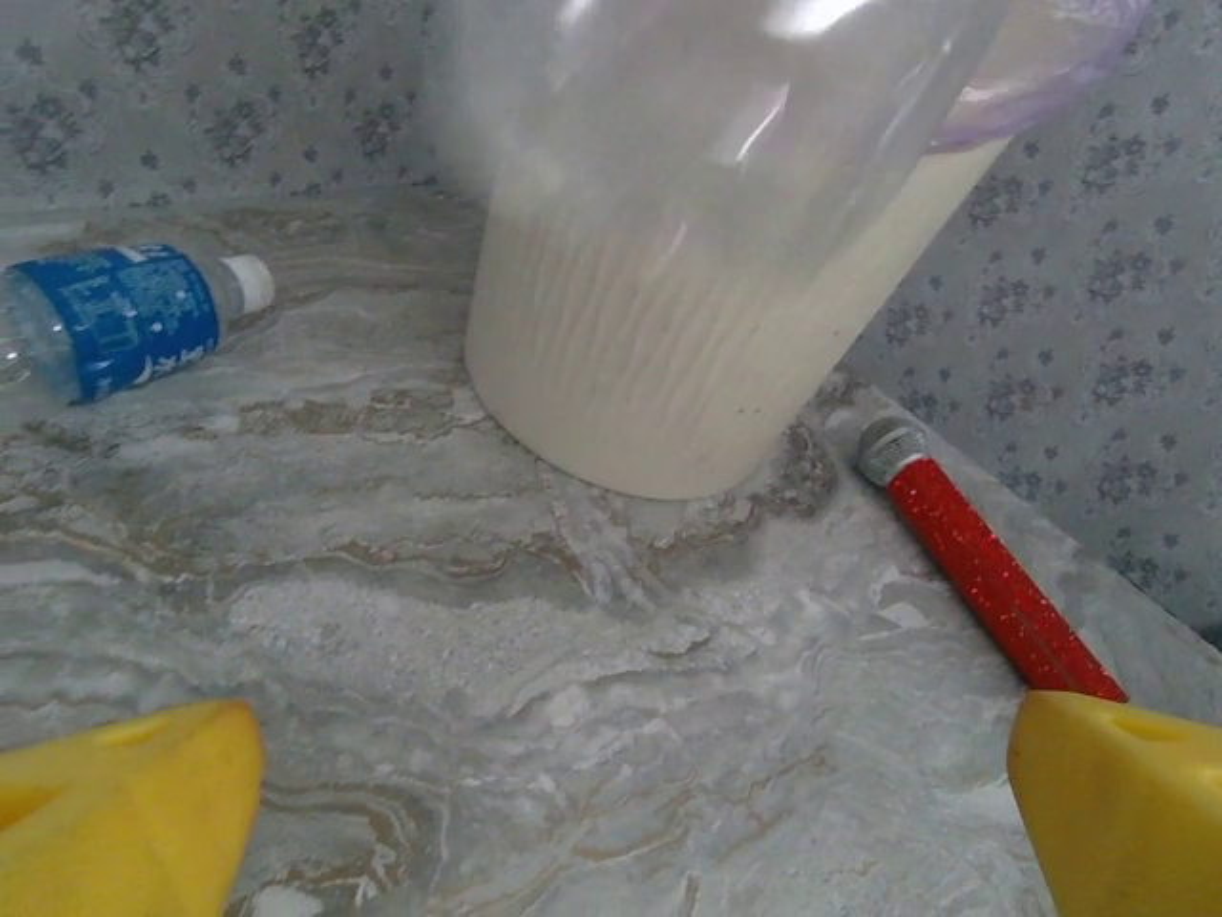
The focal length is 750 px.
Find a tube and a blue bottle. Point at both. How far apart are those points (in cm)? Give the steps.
Tube: pixel (984, 564), depth ≈ 46.9 cm
Blue bottle: pixel (125, 316), depth ≈ 33.8 cm
Gap across the image ≈ 47.4 cm
Depth gap = 46.9 - 33.8 = 13.1 cm
Total distance = √(gap across the image² + depth gap²) = √(47.4² + 13.1²) = 49.2 cm
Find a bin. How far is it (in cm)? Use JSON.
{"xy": [650, 363], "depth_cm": 37.6}
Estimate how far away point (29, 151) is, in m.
0.447
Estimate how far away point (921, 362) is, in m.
0.721
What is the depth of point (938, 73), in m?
0.252
